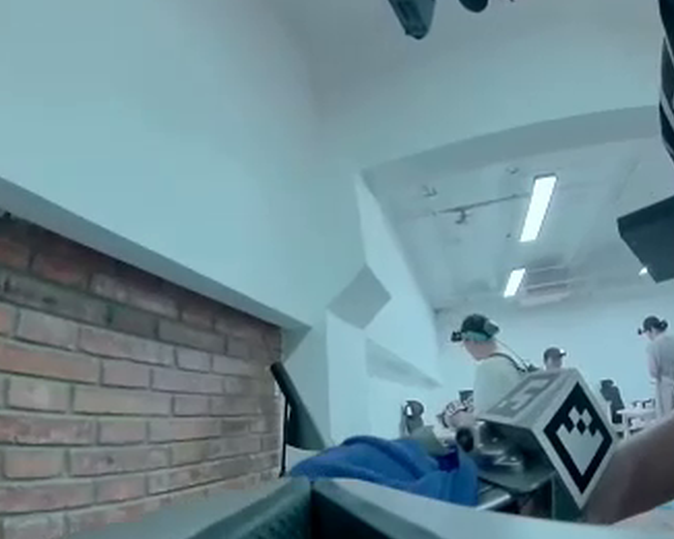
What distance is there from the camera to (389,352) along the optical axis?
2.132m

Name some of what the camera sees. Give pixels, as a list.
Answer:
- cloth (383,469)

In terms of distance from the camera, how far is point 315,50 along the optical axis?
6.229 feet

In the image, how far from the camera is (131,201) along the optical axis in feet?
1.643

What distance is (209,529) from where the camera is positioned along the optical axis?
0.190 feet

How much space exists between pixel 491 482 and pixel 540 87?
178.9 centimetres

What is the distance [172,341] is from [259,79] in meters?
1.013

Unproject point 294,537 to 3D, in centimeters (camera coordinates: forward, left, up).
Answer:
(7.7, 1.2, -8.6)

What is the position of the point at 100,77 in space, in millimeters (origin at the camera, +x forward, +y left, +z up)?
(460, 426, 381)

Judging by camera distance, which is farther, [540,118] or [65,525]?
[540,118]

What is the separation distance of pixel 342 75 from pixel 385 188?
77.1 cm

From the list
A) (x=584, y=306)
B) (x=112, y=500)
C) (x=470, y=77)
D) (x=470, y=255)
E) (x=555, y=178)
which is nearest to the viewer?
(x=112, y=500)

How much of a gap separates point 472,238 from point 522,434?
4286mm

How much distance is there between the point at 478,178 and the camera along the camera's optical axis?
10.270ft

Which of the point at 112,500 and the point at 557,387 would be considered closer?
the point at 557,387

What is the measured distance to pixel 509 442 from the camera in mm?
172

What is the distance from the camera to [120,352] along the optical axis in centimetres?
53.8

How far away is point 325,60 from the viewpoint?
1833 mm
